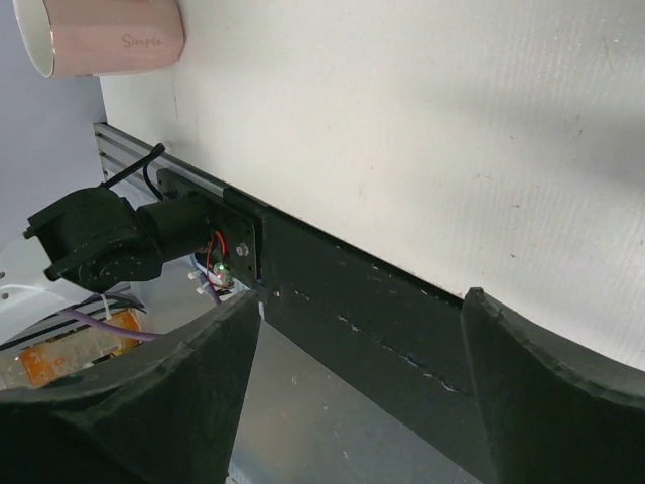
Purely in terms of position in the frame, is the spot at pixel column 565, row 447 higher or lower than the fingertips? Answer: The spot at pixel column 565, row 447 is lower in the frame.
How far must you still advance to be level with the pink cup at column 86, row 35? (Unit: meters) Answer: Only counting the approach direction, the pink cup at column 86, row 35 is forward of the fingertip plane by 0.255 m.
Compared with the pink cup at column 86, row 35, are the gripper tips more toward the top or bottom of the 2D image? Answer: The gripper tips are nearer the bottom of the 2D image than the pink cup at column 86, row 35.
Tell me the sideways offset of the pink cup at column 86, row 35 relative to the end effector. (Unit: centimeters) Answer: Relative to the jaws, the side-to-side position of the pink cup at column 86, row 35 is 21.4 cm left.
